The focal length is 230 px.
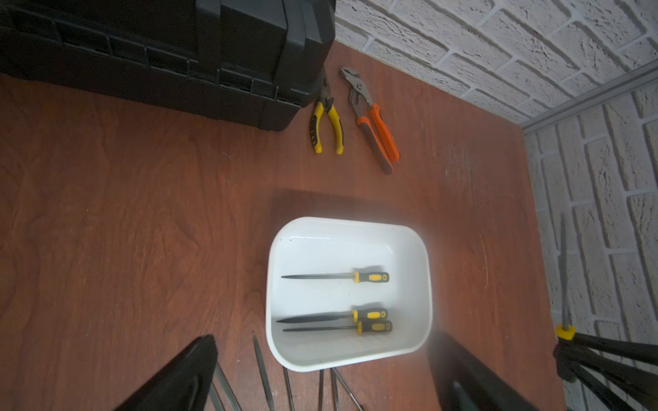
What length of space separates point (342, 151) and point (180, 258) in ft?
0.95

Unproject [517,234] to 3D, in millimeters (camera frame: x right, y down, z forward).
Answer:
(496, 55, 588)

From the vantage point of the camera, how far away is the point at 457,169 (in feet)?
1.75

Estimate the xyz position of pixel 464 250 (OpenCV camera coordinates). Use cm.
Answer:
(30.2, 7.8, 49.4)

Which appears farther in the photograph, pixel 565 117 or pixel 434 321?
pixel 565 117

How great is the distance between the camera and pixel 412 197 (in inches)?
18.07

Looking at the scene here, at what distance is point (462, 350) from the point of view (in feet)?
0.26

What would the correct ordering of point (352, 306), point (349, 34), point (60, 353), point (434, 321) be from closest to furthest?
point (60, 353) < point (352, 306) < point (434, 321) < point (349, 34)

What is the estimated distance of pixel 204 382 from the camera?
0.08 m

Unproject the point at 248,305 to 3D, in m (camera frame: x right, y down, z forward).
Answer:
(-0.099, 0.115, 0.304)

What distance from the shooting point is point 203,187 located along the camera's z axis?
1.008 feet

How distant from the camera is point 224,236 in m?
0.31

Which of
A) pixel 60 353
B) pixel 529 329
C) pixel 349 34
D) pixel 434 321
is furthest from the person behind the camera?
pixel 529 329

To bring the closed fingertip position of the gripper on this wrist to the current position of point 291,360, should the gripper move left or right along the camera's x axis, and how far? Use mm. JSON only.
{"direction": "left", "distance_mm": 36}

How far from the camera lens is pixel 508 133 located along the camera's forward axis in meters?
0.66

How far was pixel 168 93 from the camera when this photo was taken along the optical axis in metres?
0.27

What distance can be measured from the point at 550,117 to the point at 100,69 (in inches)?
38.51

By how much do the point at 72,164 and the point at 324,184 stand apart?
0.31 m

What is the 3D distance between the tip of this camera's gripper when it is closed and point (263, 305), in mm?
242

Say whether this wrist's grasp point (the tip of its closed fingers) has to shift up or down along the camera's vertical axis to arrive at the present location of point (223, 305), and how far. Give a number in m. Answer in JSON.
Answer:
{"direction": "down", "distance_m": 0.061}

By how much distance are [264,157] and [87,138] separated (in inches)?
7.92

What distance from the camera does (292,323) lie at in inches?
12.57

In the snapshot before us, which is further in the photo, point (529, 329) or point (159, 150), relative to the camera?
point (529, 329)

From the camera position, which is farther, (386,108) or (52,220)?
(386,108)

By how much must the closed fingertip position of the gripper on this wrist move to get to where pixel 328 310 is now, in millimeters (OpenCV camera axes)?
(7, 87, 249)

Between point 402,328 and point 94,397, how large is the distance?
37.8 centimetres

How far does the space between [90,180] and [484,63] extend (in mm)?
736
